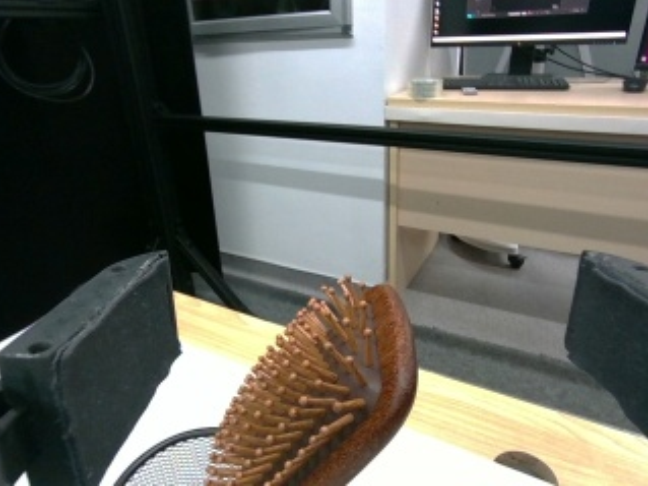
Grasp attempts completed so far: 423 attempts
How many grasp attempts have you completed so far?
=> 423 attempts
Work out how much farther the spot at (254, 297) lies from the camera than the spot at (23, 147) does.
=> 48 centimetres.
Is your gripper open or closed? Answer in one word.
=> Open
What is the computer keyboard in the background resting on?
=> The keyboard is on the light wooden desk, in front of the monitor.
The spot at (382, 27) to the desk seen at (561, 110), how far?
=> Around 53 centimetres, point to point.
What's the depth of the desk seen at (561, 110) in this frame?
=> Roughly 109 centimetres.
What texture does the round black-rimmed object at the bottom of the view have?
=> It has a fine wire mesh texture.
